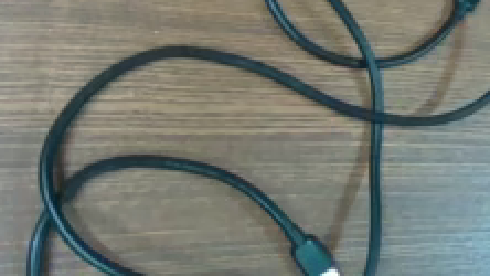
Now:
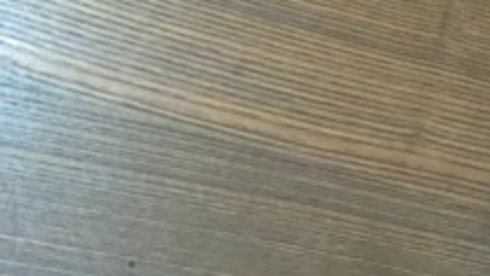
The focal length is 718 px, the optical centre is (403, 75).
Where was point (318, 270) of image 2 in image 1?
out of view
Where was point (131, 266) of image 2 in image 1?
out of view
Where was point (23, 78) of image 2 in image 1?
out of view
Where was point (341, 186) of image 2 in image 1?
out of view
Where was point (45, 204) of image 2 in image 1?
out of view
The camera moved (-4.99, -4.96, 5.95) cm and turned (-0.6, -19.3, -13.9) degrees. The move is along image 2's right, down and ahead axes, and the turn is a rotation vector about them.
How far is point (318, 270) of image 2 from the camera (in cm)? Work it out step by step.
In image 1: out of view, so can't triangulate
Depth ≈ 28.1 cm
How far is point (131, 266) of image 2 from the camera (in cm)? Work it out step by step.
In image 1: out of view, so can't triangulate
Depth ≈ 26.8 cm
